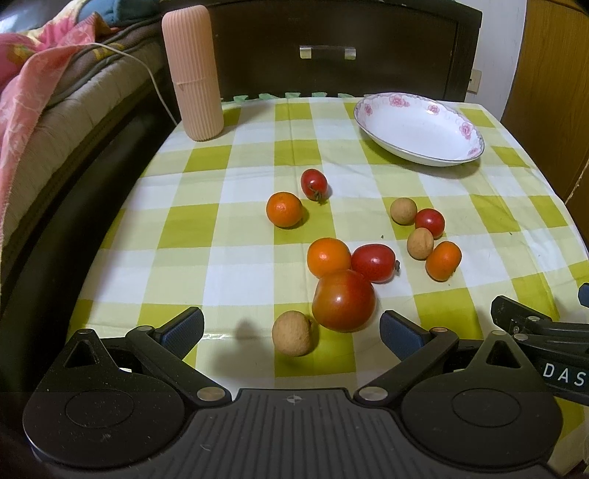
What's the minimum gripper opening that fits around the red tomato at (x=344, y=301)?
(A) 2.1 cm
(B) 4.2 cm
(B)

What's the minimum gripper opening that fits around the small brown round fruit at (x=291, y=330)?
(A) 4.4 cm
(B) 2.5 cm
(B)

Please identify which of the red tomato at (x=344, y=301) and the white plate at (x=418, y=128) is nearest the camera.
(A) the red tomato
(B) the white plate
(A)

